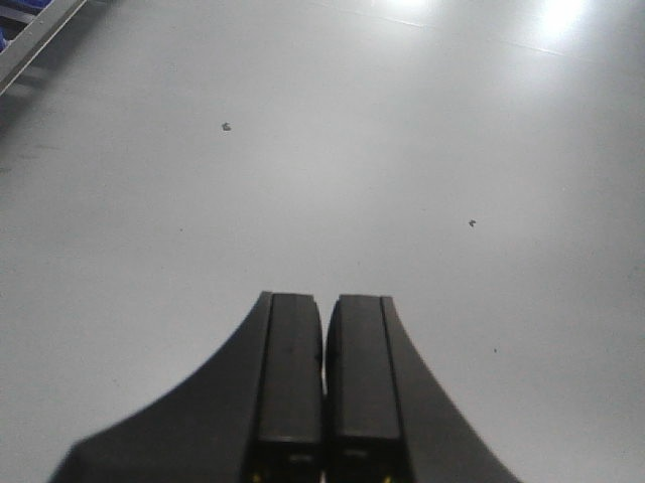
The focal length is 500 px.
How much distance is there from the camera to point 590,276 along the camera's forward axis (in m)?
1.730

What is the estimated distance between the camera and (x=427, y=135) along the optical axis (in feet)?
5.077

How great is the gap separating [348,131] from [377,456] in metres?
1.403

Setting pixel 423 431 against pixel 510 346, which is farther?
pixel 510 346

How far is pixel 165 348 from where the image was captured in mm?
1594

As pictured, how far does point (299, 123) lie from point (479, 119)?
0.601 metres

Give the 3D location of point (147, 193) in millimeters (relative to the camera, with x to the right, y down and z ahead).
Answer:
(-483, -76, 1478)

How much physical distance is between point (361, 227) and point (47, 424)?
0.995 m

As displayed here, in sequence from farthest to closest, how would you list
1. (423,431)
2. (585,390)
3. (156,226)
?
1. (156,226)
2. (585,390)
3. (423,431)

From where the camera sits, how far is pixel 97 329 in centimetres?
106.1

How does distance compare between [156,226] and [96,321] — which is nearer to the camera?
[96,321]

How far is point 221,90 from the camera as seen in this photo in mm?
1530

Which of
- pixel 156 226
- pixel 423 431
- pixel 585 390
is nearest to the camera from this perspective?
pixel 423 431

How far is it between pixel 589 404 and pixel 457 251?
43.8 centimetres

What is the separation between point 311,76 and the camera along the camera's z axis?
1576 mm

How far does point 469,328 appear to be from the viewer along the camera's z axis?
1160mm

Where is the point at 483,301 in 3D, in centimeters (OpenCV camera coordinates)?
(42.4, 20.3, 123.0)

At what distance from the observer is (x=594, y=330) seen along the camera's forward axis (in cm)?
113.7

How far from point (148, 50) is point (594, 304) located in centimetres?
169.4

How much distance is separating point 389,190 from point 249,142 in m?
0.419

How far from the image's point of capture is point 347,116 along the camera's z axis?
4.921ft

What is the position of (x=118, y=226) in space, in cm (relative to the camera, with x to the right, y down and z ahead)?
(-51.4, 2.0, 133.5)

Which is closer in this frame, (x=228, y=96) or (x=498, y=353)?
(x=498, y=353)
